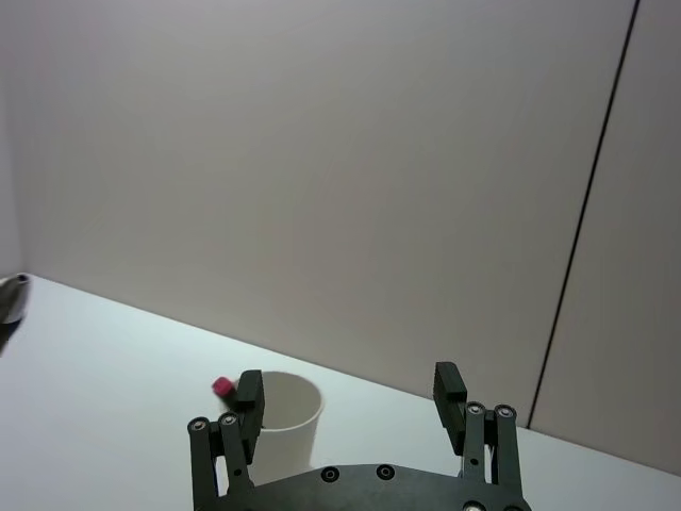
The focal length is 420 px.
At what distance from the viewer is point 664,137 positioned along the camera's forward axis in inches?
15.95

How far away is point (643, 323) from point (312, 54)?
1.627ft

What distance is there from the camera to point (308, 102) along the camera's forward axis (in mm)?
545

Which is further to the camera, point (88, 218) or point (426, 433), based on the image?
point (88, 218)

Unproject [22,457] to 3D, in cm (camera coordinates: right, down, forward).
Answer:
(-31.8, 20.3, 41.9)

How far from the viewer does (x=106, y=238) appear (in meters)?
0.744

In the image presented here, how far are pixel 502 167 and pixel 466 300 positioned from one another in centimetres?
16.7

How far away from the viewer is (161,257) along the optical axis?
2.318ft

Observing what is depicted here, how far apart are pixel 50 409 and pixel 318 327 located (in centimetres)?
34.6

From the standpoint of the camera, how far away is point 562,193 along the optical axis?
0.455 meters

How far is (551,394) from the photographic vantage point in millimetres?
513

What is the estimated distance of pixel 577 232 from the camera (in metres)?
0.461

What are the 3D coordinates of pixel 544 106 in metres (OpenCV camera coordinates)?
(0.219, -0.159, 0.442)

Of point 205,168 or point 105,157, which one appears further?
point 105,157

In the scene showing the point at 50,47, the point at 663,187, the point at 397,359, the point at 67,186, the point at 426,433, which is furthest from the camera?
the point at 67,186

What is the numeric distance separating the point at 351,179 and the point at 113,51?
0.424 meters

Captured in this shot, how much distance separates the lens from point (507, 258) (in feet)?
1.624

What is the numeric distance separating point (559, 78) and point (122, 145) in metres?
0.625

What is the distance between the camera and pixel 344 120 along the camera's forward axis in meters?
0.533

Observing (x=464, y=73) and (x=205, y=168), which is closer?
(x=464, y=73)

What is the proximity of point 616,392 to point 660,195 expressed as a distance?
0.228 meters

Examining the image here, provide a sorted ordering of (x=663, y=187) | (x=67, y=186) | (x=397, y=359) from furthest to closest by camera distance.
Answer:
(x=67, y=186) > (x=397, y=359) > (x=663, y=187)

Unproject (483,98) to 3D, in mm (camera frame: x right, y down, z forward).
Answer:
(162, -175, 463)
